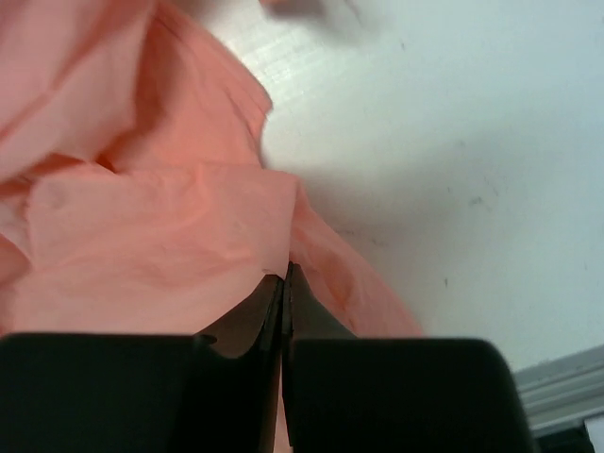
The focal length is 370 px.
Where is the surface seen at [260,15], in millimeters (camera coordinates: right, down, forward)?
(-24, -121, 205)

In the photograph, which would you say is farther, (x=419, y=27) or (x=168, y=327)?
(x=168, y=327)

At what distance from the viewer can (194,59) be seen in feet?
0.685

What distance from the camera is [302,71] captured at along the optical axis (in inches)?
8.32

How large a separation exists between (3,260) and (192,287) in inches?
4.78

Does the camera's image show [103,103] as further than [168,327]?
No

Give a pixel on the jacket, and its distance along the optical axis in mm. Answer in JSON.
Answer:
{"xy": [142, 217], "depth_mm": 227}

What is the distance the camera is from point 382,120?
8.54 inches

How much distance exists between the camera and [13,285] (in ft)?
0.789

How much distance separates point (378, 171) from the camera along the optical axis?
8.85 inches

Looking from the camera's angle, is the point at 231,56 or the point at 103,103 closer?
the point at 103,103

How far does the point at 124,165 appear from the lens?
0.221 m

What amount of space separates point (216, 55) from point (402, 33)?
0.105 metres

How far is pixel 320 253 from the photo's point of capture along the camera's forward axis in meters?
0.204

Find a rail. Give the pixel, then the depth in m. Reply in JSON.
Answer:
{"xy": [565, 387], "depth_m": 0.259}

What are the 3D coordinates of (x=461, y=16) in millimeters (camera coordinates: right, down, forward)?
(88, -119, 202)

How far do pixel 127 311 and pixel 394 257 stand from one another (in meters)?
0.177

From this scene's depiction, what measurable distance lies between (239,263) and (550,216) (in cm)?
19.5

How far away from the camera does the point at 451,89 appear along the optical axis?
211 millimetres
